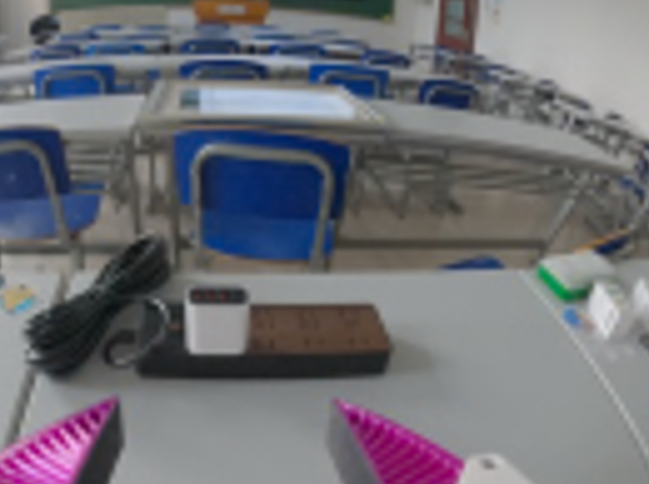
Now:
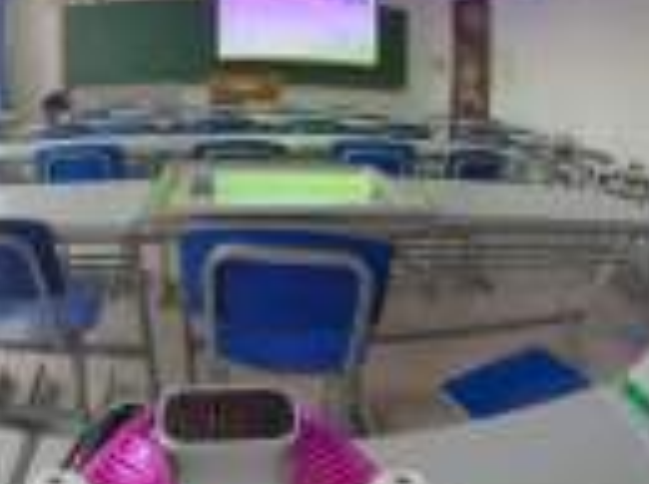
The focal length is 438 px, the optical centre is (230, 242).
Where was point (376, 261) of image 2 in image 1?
[336, 161]
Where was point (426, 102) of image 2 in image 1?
[412, 33]
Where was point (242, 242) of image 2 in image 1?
[224, 141]
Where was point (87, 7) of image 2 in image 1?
out of view
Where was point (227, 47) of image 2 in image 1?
out of view
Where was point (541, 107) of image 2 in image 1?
[525, 48]
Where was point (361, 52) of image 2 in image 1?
out of view
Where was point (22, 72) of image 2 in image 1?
out of view
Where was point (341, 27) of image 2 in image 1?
out of view
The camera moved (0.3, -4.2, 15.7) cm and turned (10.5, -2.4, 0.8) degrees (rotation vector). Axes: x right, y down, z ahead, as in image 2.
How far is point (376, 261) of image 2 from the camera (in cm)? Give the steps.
Match in image 1: (336, 161)
Lens distortion: too large to triangulate
Estimated depth ≈ 71.8 cm
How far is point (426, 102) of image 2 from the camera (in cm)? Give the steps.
Match in image 1: (412, 33)
Lens distortion: too large to triangulate
Estimated depth ≈ 674.3 cm
